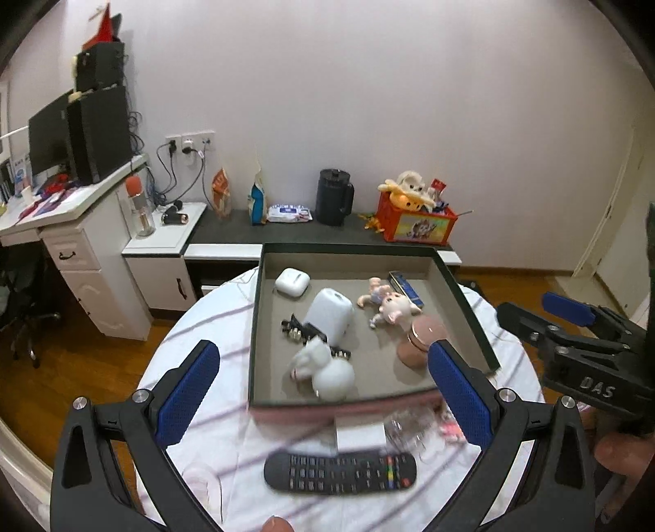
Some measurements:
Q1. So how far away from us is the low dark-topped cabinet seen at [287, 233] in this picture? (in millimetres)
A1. 1020 mm

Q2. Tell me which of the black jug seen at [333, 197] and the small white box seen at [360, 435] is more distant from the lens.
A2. The black jug

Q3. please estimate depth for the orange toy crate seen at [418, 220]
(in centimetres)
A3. 99.8 cm

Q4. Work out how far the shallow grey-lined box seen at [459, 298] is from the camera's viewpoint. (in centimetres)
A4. 31.9 cm

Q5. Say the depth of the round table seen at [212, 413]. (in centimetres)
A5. 21.6 cm

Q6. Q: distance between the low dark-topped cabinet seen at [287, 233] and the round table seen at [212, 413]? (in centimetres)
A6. 85.8 cm

